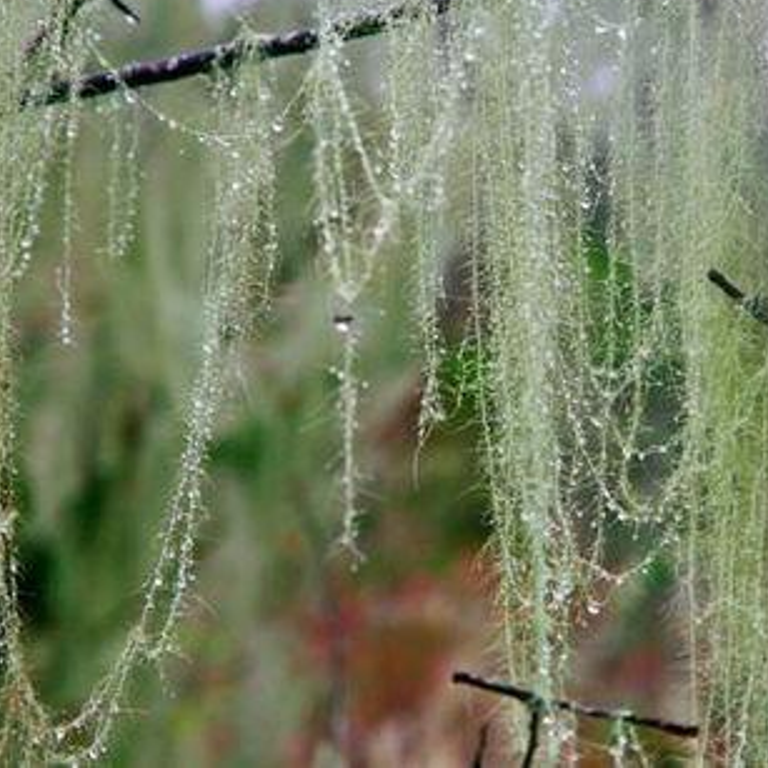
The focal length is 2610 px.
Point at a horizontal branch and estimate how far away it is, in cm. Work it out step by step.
Pixel: (574, 706)
Opposite edges: (451, 679), (696, 734)
Apparent span = sqrt((696 - 451)**2 + (734 - 679)**2) = 251 px
Actual span ~ 9.0 cm
Depth = focal length * actual span / apparent span = 2610 * 9.0 / 251 = 93.6 cm
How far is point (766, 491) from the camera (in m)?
1.003
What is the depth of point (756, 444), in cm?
100.9
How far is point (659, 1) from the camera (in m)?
1.014
